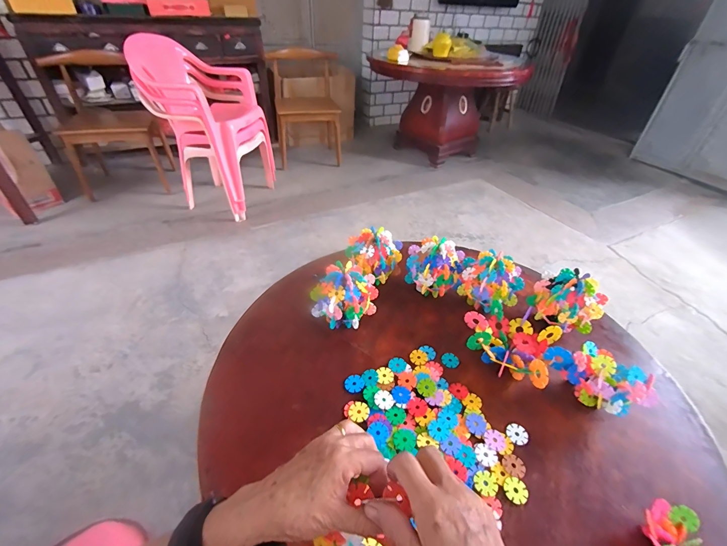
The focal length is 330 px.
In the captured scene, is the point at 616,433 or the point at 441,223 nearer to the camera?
the point at 616,433

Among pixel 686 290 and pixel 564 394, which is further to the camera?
pixel 686 290

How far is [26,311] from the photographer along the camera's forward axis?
1277mm

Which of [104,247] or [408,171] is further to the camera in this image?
[408,171]

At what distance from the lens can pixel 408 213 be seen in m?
1.989

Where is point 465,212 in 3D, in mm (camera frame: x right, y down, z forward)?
(608, -359, 1982)

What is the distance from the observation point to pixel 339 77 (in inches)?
98.77

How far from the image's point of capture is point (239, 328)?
0.639 metres

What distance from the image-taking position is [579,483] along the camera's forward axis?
45.6 cm

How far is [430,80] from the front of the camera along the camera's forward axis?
207.0 centimetres

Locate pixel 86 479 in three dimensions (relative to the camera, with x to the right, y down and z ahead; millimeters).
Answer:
(-732, 546, 880)

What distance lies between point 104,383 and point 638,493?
1.366 metres

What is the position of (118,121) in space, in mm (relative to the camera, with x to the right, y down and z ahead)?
(-1491, -922, 2020)

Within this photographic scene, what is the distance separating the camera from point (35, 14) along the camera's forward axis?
66.85 inches

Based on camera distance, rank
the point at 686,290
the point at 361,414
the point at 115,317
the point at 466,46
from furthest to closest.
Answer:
the point at 466,46 > the point at 686,290 > the point at 115,317 > the point at 361,414

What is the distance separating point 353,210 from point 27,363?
59.83 inches

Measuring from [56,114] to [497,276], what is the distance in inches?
103.90

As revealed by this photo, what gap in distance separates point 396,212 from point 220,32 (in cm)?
154.3

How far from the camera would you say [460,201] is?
2.060m

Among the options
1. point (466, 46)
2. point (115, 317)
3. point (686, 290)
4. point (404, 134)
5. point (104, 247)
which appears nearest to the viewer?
point (115, 317)

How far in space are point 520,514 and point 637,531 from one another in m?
0.140

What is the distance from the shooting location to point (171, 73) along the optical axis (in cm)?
163.0

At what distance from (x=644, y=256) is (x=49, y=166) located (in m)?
3.429
